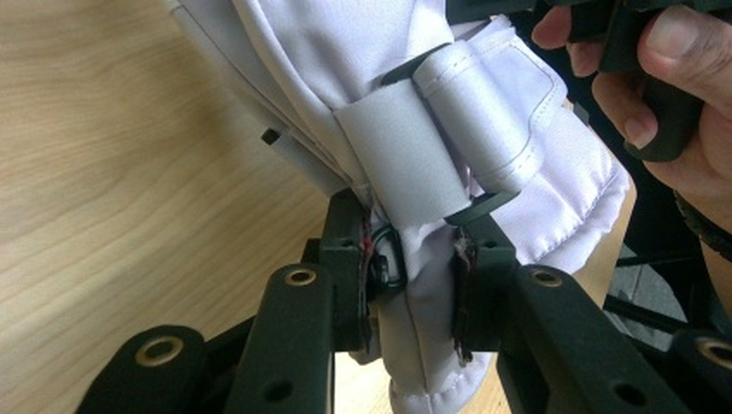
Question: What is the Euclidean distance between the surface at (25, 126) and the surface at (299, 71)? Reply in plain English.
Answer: Going straight from the surface at (25, 126) to the surface at (299, 71) covers 14.2 cm.

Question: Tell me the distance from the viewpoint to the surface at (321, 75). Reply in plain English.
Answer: The range from the camera to the surface at (321, 75) is 7.9 cm.

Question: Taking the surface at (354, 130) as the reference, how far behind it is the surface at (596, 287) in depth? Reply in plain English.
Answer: Behind the surface at (354, 130), at a greater camera distance, sits the surface at (596, 287), by 20.9 cm.

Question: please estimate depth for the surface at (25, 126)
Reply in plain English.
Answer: The surface at (25, 126) lies at roughly 14.9 cm from the camera.

